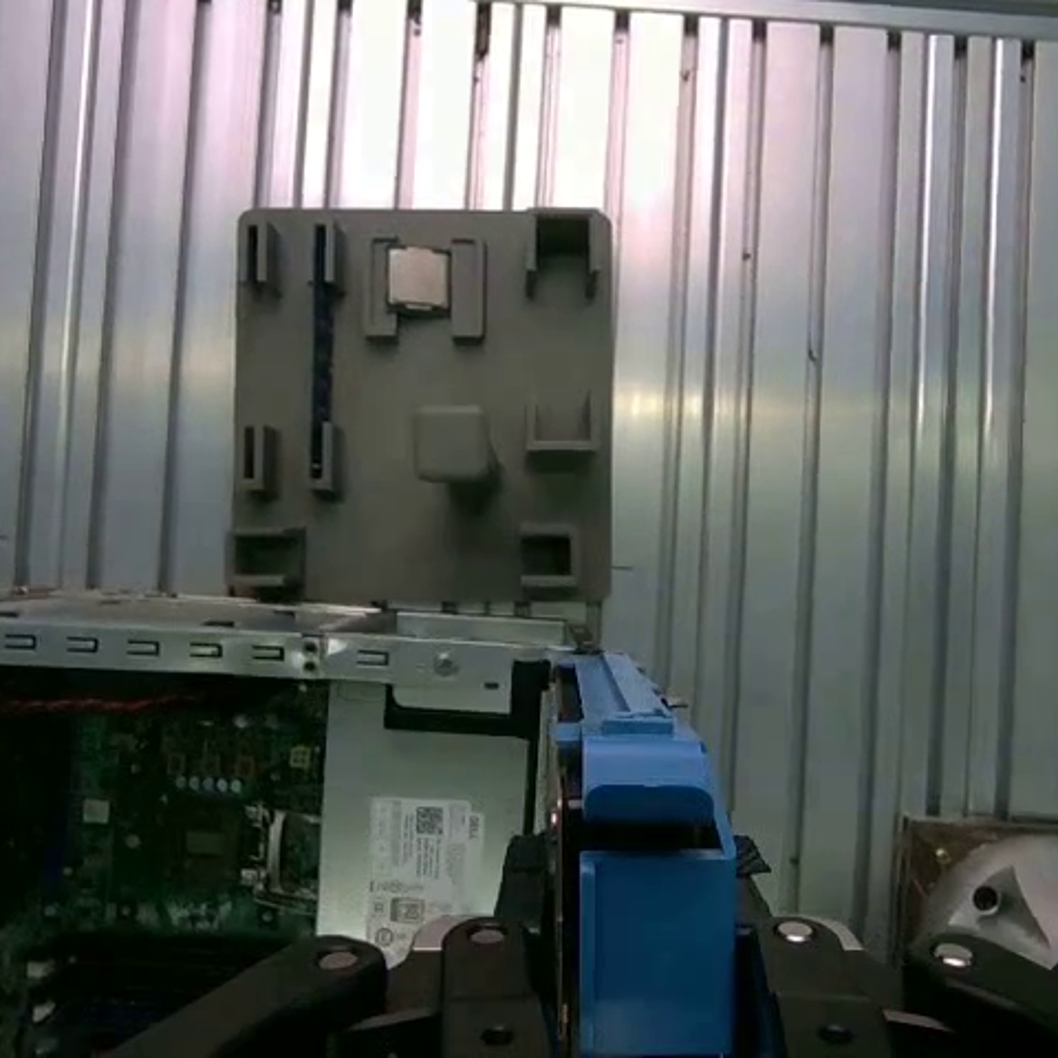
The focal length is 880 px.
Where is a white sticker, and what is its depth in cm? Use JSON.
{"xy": [428, 843], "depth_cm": 32.8}
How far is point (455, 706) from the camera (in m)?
0.318
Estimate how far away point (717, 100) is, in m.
0.505
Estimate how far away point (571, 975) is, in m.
0.118
